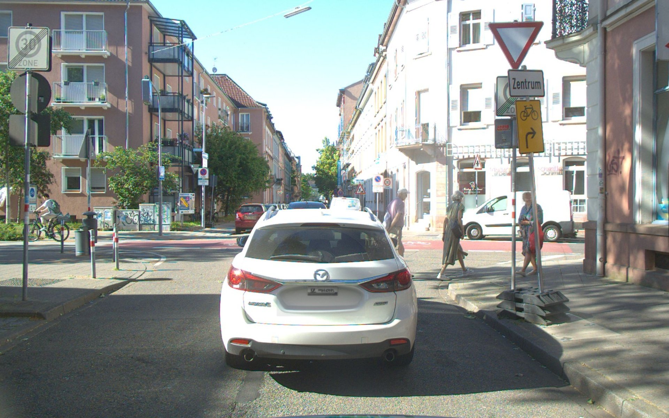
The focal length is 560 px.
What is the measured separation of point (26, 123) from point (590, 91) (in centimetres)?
2187

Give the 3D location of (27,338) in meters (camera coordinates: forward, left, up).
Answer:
(6.61, 3.67, -1.49)

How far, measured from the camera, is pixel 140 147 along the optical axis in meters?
32.1

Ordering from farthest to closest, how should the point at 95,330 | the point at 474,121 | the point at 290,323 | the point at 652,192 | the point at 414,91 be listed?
1. the point at 474,121
2. the point at 414,91
3. the point at 652,192
4. the point at 95,330
5. the point at 290,323

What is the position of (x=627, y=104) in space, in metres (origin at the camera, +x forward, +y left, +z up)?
(9.33, -4.76, 1.60)

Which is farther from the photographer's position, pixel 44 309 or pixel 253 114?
pixel 253 114

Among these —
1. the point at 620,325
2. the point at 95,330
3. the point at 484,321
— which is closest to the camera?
the point at 620,325

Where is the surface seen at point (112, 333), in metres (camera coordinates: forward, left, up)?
(6.83, 2.76, -1.48)

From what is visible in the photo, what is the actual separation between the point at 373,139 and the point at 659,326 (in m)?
44.6

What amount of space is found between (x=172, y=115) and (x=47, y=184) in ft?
35.1

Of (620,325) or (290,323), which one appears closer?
(290,323)

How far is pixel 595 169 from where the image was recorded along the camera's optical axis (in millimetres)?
10250

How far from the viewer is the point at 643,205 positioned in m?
8.94

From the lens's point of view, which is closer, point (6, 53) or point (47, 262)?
point (6, 53)

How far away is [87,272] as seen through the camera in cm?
1164

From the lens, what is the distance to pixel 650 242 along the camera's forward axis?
8646 millimetres

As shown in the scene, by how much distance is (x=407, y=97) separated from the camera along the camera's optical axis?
100ft

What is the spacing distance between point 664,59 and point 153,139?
31.0 meters

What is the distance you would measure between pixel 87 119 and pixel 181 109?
5170 mm

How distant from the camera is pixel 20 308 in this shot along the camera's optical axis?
25.4 ft

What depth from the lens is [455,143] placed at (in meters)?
28.4

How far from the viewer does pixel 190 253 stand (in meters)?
16.0

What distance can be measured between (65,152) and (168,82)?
843 cm
